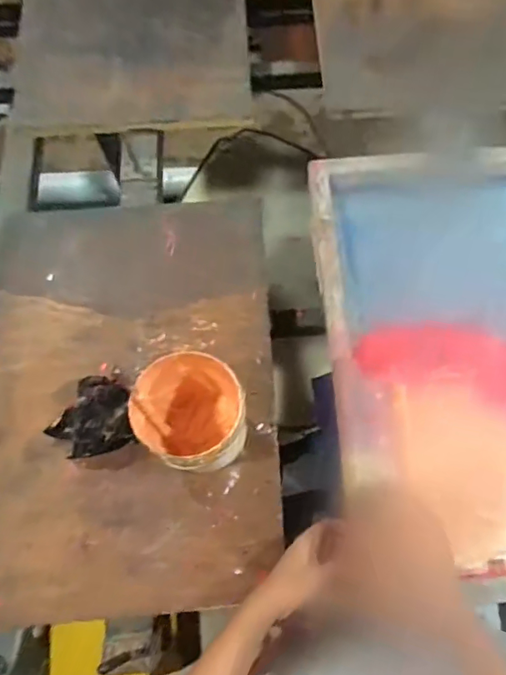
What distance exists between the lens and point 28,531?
2.006ft

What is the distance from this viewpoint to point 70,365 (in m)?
0.757

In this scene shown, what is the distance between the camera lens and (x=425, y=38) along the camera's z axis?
0.924m

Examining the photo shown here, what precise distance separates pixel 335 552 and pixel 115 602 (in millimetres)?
282

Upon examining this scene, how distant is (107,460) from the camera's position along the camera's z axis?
0.696 m

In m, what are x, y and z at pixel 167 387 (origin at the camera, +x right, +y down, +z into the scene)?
(-0.104, 0.067, 0.628)

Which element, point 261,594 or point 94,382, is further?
point 94,382

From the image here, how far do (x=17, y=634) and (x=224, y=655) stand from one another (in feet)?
3.155

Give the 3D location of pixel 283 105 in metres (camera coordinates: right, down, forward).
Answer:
(0.147, -0.946, 2.235)

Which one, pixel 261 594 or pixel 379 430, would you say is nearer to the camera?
pixel 261 594

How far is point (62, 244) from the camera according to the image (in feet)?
2.794

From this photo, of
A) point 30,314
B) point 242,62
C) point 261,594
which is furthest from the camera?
point 242,62

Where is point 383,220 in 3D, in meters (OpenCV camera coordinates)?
(0.217, -0.186, 0.825)

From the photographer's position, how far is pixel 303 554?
1.800 ft

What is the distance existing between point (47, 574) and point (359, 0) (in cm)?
112.7

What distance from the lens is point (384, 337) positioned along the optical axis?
0.721 m

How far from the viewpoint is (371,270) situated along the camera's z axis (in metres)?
0.786

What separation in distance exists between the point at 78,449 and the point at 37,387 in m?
0.137

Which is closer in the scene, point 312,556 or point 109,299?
point 312,556

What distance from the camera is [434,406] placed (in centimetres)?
63.9

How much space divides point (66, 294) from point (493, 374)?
661 mm

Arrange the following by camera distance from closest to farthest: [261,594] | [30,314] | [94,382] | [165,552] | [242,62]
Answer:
[261,594]
[165,552]
[94,382]
[30,314]
[242,62]

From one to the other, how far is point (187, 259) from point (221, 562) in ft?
1.576
